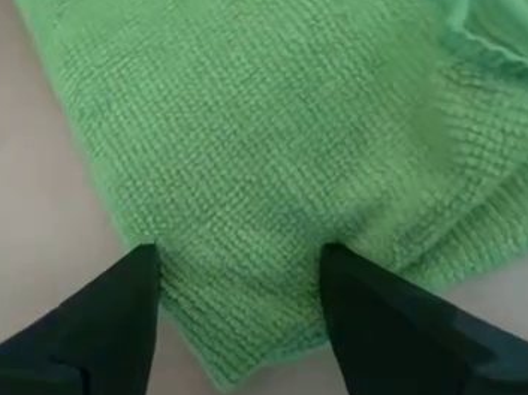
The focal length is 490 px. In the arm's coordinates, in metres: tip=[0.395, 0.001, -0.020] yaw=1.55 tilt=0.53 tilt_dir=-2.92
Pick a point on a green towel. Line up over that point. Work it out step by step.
Green towel: pixel (383, 87)
Going straight down, the gripper lands at: (247, 275)
Gap right in the image ≈ 0.031 m
Gap up in the image ≈ 0.043 m
Image right, in the arm's axes = (cos(yaw), sin(yaw)) = (cos(1.55), sin(1.55)) = (0.021, 1.000)
Image up, in the arm's axes = (-sin(yaw), cos(yaw)) = (-1.000, 0.021)
Move = gap right · image right + gap up · image up = 0.031 · (0.021, 1.000) + 0.043 · (-1.000, 0.021) = (-0.042, 0.032) m
New position = tip + move = (0.395, 0.001) + (-0.042, 0.032) = (0.353, 0.033) m
Length of the move = √((-0.042)² + 0.032²) = 0.053 m
Lined up before moving (within 0.02 m)? 0.053 ≥ 0.02, so no
